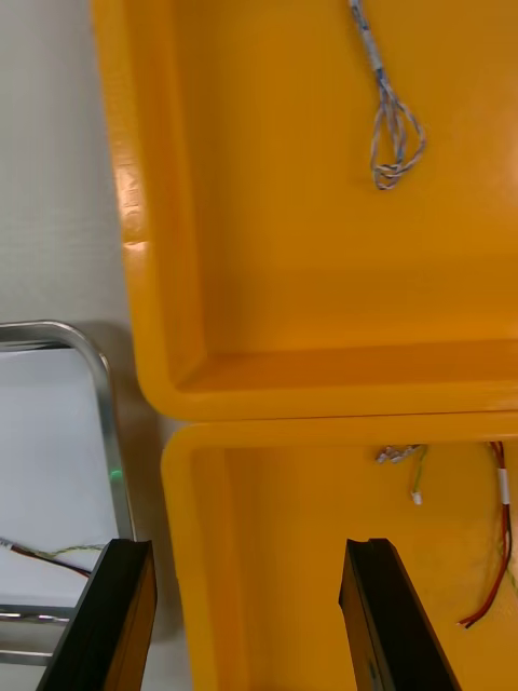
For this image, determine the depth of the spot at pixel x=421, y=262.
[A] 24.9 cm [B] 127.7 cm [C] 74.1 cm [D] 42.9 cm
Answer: A
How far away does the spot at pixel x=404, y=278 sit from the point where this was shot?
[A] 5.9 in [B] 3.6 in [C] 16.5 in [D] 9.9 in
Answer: D
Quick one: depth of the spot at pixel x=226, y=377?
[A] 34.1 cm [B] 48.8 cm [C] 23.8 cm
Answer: C
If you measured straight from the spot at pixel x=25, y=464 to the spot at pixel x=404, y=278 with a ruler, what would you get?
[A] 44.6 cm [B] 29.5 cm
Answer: B
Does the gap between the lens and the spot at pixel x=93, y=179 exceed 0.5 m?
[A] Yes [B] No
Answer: B
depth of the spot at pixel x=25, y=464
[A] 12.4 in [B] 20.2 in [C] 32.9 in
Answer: A
